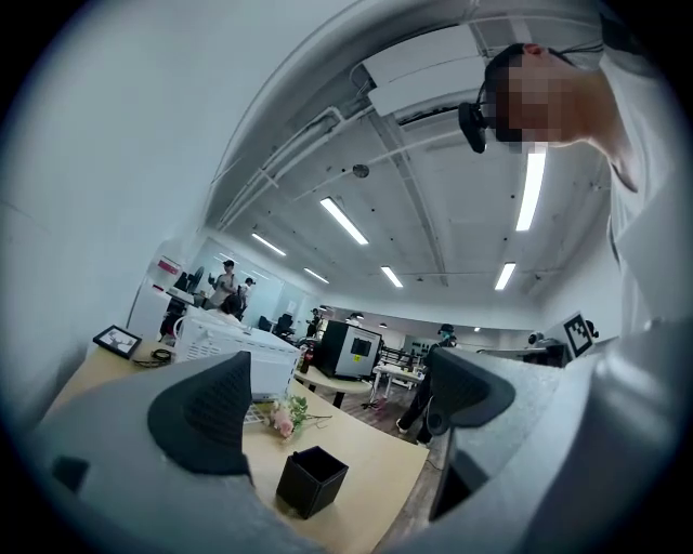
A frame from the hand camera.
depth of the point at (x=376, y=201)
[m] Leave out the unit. 3.11
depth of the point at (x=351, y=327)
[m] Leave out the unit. 1.36
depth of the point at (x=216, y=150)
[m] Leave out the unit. 0.85
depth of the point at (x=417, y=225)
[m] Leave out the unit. 3.32
